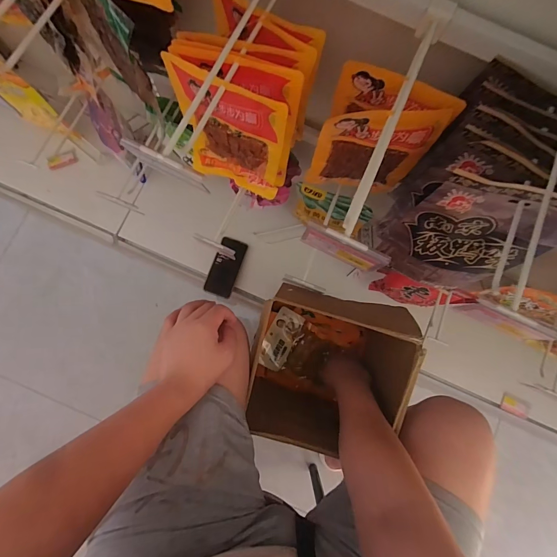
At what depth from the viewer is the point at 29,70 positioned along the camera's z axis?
101.1 cm

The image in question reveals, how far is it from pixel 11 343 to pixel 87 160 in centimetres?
62.4

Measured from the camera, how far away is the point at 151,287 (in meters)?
1.049

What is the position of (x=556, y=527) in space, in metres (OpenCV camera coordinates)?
(0.918, 0.823, 1.090)

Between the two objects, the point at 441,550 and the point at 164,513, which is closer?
the point at 441,550

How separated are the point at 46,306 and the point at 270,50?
3.502 feet

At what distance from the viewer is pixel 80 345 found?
1.052 metres

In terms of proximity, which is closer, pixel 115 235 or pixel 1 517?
pixel 1 517

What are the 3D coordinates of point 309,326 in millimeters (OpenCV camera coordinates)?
(79, 121, 827)

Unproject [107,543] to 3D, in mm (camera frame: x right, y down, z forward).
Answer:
(-205, 318, 394)

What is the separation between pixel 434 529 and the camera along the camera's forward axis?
0.346 m

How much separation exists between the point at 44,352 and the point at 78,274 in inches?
10.48

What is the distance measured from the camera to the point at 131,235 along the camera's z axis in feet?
3.167

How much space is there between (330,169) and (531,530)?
137.2 cm

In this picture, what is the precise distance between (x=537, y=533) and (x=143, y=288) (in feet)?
4.934

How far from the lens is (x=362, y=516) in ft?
1.330

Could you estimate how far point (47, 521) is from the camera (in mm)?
264

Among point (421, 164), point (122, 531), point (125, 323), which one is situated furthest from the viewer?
point (125, 323)

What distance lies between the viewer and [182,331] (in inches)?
18.08

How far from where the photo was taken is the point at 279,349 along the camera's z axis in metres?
0.831

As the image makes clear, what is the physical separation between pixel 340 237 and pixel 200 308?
0.880 ft

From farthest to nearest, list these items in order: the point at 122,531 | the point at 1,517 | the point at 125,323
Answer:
the point at 125,323, the point at 122,531, the point at 1,517

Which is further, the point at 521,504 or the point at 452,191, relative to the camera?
the point at 521,504
